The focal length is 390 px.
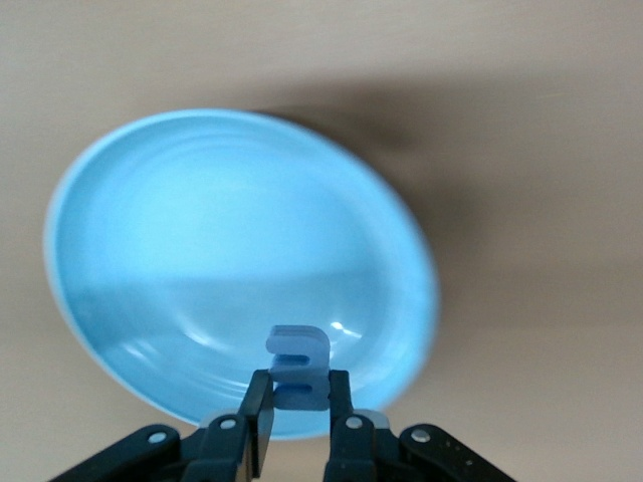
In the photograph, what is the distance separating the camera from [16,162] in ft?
0.680

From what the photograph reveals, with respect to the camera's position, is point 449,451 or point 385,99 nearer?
point 449,451

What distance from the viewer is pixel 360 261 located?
0.657 ft

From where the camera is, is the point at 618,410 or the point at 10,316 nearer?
the point at 618,410

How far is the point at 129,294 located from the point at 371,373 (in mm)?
147

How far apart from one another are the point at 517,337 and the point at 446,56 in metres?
0.157

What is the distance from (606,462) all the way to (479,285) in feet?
0.551

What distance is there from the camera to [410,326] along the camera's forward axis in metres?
0.200

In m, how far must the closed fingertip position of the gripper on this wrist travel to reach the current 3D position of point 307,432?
0.090

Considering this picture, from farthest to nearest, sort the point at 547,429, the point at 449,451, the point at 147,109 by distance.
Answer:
the point at 547,429 → the point at 147,109 → the point at 449,451

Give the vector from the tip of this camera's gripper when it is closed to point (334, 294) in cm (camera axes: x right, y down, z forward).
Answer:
(1.5, -3.5, 4.9)

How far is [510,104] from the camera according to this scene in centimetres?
16.9

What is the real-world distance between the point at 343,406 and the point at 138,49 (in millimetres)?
175

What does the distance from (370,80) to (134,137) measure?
107 mm

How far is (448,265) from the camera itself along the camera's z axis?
0.206 metres

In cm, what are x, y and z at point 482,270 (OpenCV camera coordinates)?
(8.4, 1.3, 20.5)

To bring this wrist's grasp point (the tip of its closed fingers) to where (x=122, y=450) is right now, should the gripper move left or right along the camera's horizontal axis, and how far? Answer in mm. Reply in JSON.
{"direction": "left", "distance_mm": 44}

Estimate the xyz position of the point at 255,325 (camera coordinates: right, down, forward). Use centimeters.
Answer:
(-4.1, 4.7, 23.0)

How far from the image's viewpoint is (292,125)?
183 millimetres

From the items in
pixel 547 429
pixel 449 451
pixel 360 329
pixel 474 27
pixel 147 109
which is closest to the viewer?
pixel 449 451

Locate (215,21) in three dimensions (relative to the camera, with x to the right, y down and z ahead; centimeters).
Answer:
(-4.7, -9.7, 16.7)

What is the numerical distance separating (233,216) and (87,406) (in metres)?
0.209

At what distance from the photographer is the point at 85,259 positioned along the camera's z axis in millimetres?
210

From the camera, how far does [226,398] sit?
248 mm

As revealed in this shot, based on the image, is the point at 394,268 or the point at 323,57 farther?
the point at 394,268

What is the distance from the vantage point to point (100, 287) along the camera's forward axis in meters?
0.219

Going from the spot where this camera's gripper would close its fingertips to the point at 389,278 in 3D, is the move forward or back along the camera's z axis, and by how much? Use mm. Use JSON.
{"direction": "forward", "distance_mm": 33}
